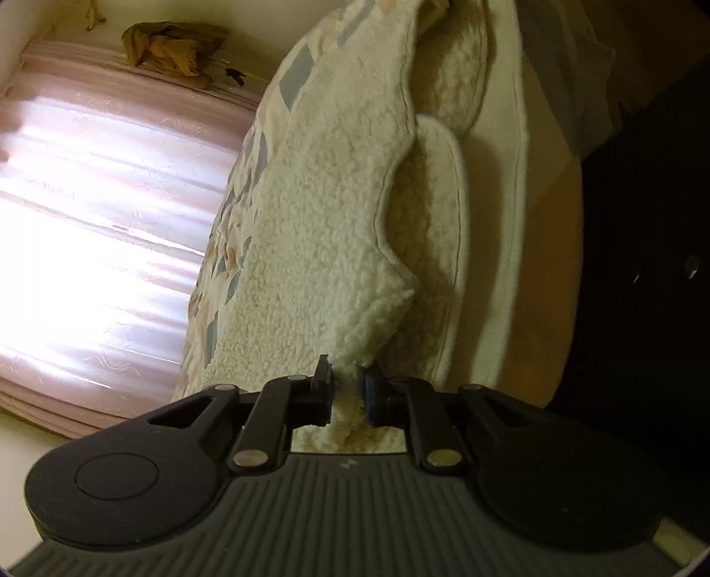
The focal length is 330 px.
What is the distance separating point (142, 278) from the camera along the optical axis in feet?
5.629

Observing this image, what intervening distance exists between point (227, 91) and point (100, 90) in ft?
3.014

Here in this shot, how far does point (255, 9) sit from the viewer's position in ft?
4.693

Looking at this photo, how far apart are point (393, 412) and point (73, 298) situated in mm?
2171

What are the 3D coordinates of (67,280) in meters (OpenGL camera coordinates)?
(-1.683, 0.011, -1.453)

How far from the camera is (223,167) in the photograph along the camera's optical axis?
193.9 cm

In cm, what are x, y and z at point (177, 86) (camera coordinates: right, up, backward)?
(-112.0, 128.8, -167.7)

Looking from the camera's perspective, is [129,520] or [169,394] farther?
[169,394]

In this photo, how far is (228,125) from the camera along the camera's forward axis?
1.924m

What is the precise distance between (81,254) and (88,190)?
1.265 feet

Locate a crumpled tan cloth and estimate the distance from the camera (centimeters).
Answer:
[168,48], 138.1 centimeters

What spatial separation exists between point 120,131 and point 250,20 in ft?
3.536

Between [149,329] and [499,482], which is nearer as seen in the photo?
[499,482]

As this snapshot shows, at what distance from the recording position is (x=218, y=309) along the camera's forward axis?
71.3cm

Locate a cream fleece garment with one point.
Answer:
(323, 213)

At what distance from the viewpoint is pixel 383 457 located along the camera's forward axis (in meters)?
0.063

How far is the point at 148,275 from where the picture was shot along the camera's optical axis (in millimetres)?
1732

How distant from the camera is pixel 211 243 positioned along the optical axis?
1235mm

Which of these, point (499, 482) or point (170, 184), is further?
point (170, 184)
